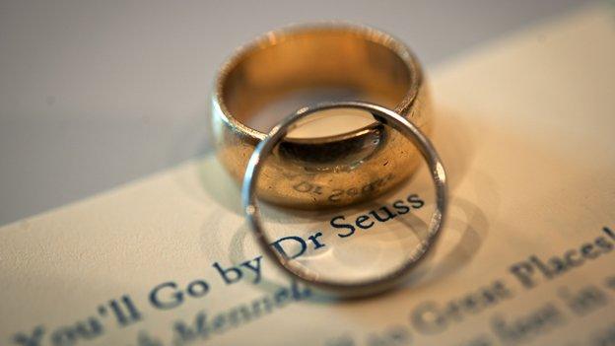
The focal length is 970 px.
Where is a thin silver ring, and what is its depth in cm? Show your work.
Location: (310, 275)
Edge pixels: (241, 188), (444, 210)
Apparent size = √((444 - 241)² + (210 - 188)²) = 204 px
True size ≈ 1.9 cm
Depth = focal length · true size / apparent size = 970 · 1.9 / 204 = 9.0 cm
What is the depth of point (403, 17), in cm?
12.8
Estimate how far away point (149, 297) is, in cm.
9.2
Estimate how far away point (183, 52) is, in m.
0.124
